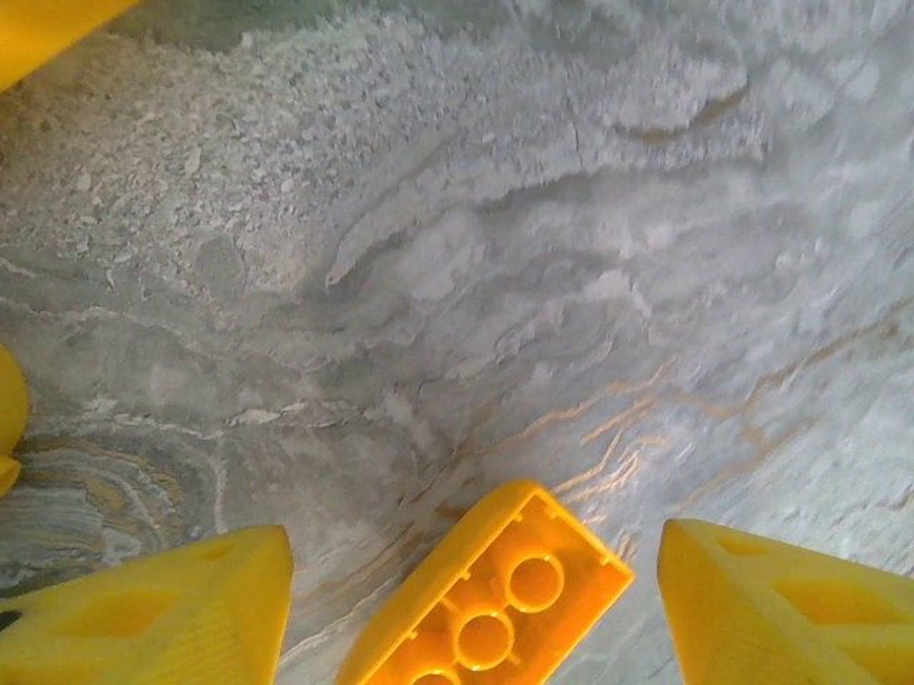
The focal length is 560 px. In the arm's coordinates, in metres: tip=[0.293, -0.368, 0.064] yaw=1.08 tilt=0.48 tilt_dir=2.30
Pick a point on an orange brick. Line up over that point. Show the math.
Orange brick: at (493, 607)
Spot straight below the gripper: (440, 488)
Offset right in the image ≈ 0.009 m
Offset up in the image ≈ -0.021 m
Image right, in the arm's axes = (cos(yaw), sin(yaw)) = (cos(1.08), sin(1.08)) = (0.471, 0.882)
Image up, in the arm's axes = (-sin(yaw), cos(yaw)) = (-0.882, 0.471)
Move = offset right · image right + offset up · image up = 0.009 · (0.471, 0.882) + (-0.021) · (-0.882, 0.471) = (0.023, -0.002) m
Target = tip + move = (0.293, -0.368) + (0.023, -0.002) = (0.316, -0.370) m
Distance to move = √(0.023² + (-0.002)²) = 0.023 m
Lined up to begin with (within 0.02 m)? 0.023 ≥ 0.02, so no
